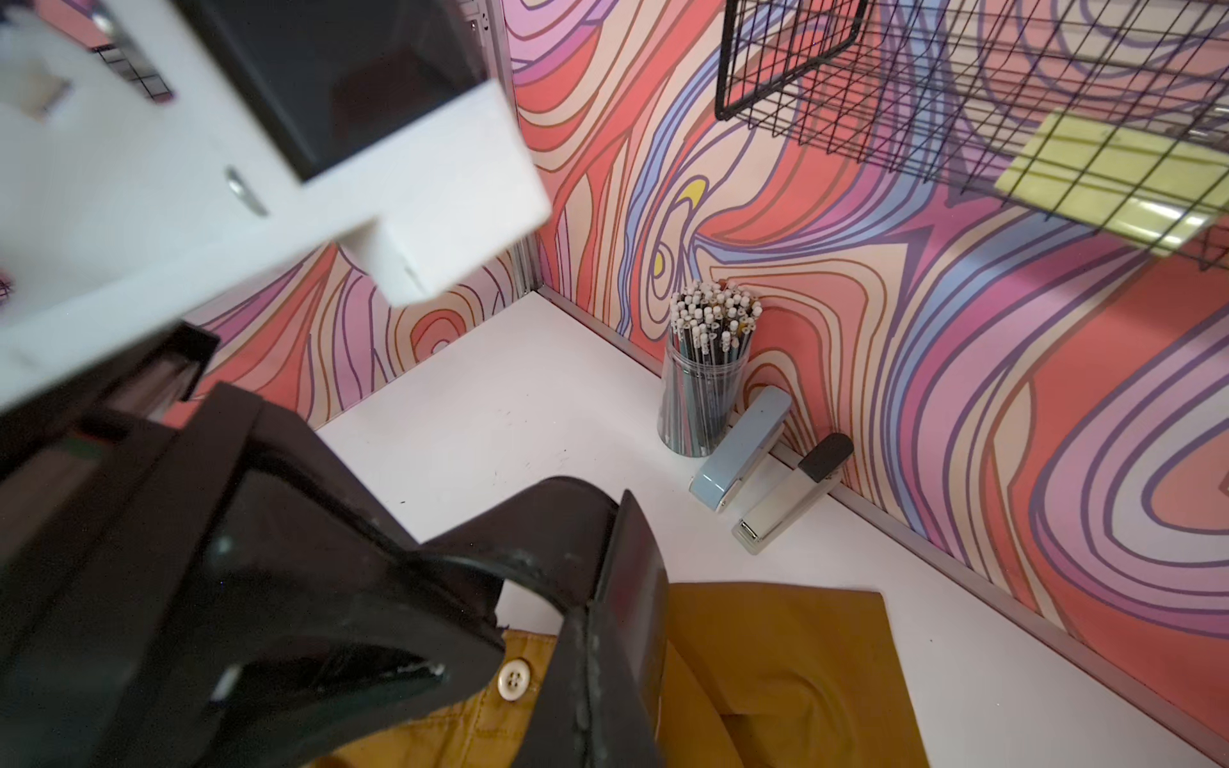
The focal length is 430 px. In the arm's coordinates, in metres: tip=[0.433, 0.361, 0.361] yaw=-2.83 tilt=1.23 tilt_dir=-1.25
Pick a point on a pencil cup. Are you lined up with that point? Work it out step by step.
Pencil cup: pixel (701, 388)
Where the gripper would land if it went straight down: (596, 628)
Error right in the picture ≈ 0.103 m
Error up in the picture ≈ 0.279 m
Picture right, in the arm's axes = (cos(yaw), sin(yaw)) = (cos(-2.83), sin(-2.83)) = (-0.952, -0.307)
Picture up, in the arm's axes = (-sin(yaw), cos(yaw)) = (0.307, -0.952)
Move = error right × picture right + error up × picture up = 0.103 × (-0.952, -0.307) + 0.279 × (0.307, -0.952) = (-0.012, -0.297) m
Target = tip + move = (0.433, 0.361) + (-0.012, -0.297) = (0.421, 0.064) m
Length of the move = √((-0.012)² + (-0.297)²) = 0.297 m
Lined up (within 0.02 m)? 0.297 ≥ 0.02, so no
